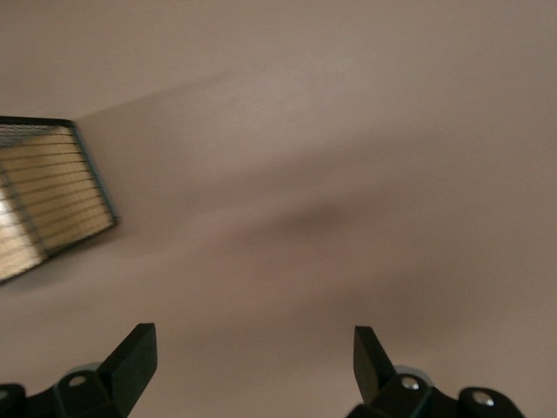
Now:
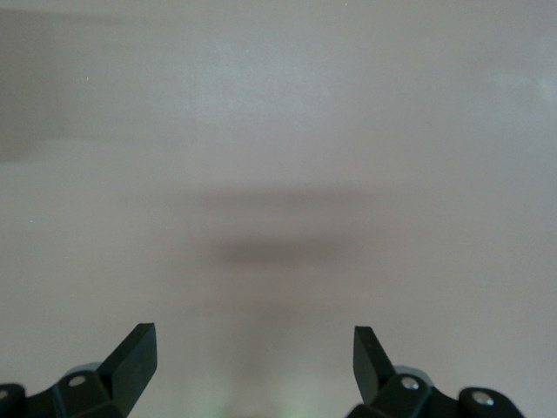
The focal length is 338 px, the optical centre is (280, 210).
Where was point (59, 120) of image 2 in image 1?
[193, 195]
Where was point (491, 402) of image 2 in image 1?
on the gripper
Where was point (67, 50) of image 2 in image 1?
[185, 122]
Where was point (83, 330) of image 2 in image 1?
[265, 396]
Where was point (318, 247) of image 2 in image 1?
[502, 252]
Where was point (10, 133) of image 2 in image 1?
[151, 222]
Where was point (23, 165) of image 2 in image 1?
[170, 250]
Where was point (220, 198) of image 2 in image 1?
[378, 227]
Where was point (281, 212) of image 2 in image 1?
[450, 224]
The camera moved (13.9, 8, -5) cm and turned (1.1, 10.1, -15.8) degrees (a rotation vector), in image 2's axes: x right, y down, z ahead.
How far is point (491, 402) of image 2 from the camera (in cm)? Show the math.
Match in image 1: it moves with the camera, so can't triangulate
Estimated depth ~ 9.3 cm
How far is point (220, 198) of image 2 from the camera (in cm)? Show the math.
Match in image 1: (378, 227)
Lens distortion: small
With the camera's turn undone = (378, 227) rotated by (-1.1, -10.1, 15.8) degrees = (308, 250)
Shift in x = 308 - 220 = 88 px
Pixels from centre = 308 - 280 = 28 px
Depth = (focal length * move right - pixels from centre * move ahead) / shift = (338 * 13.9 - 28 * (-5)) / 88 = (4698.2 - (-140)) / 88 = 4838.2 / 88 = 55.0 cm
